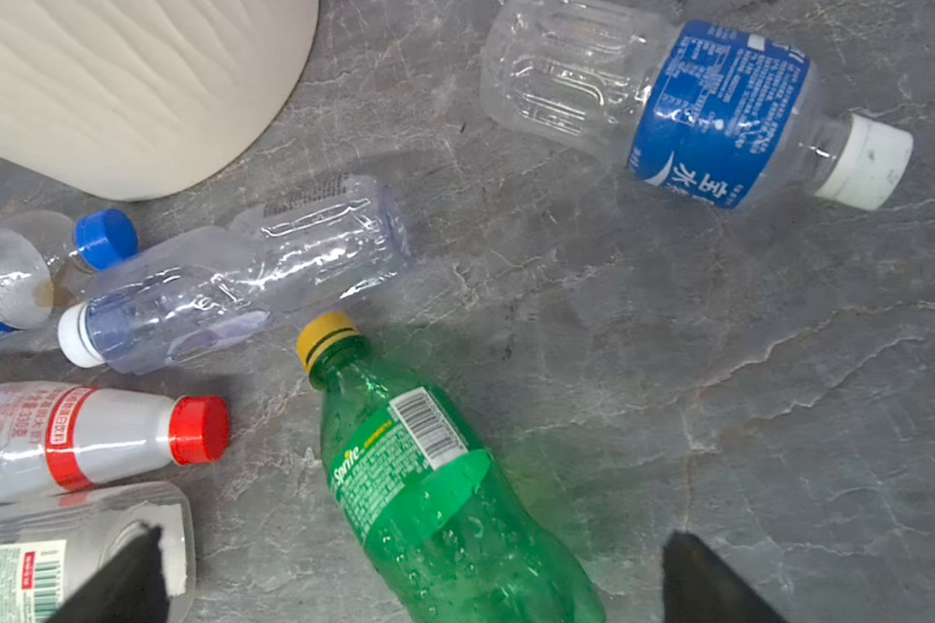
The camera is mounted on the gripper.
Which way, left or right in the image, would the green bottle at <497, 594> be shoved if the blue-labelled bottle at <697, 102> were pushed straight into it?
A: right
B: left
B

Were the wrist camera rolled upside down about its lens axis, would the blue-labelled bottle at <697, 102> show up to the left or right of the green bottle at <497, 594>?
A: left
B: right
A

